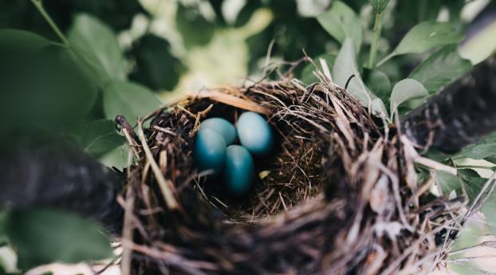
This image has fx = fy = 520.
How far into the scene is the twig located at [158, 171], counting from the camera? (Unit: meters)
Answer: Maybe 0.243m.
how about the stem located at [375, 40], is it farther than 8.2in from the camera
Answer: yes
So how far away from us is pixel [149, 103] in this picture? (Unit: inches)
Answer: 12.9in from the camera.
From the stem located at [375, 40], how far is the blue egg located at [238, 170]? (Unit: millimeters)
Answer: The distance is about 110mm.
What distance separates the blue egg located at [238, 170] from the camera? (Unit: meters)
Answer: The depth is 0.317m.
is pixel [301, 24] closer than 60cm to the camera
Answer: yes
